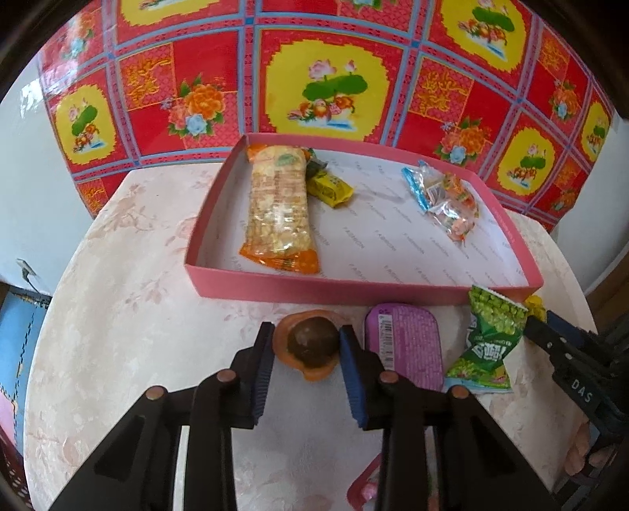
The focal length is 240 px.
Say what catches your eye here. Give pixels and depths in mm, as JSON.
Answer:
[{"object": "pale floral tablecloth", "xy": [118, 298], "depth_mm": 129}, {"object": "long cracker pack", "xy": [278, 203], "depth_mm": 155}, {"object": "orange wrapper", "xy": [312, 346], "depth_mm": 109}, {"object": "pink box", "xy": [354, 288], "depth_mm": 124}]

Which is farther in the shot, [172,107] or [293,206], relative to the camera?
[172,107]

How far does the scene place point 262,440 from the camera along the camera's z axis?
0.313 feet

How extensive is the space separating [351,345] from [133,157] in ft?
0.999

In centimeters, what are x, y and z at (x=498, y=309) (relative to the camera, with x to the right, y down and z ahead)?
(11.6, 2.5, 10.8)

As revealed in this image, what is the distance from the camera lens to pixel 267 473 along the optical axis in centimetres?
8.4

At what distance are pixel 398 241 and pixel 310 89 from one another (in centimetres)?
16.0

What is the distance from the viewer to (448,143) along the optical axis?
8.28 inches

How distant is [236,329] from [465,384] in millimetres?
136

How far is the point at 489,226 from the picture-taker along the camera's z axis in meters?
0.209

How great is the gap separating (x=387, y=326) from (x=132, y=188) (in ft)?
0.865

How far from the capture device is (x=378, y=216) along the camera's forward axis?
0.642 ft

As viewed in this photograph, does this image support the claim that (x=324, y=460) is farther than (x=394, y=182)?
No

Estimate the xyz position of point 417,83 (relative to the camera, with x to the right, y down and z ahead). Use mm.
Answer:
(109, -178, 162)

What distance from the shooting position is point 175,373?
0.360 ft

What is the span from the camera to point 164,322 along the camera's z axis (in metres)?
0.126

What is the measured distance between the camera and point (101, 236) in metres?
0.155

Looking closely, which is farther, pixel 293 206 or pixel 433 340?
pixel 293 206
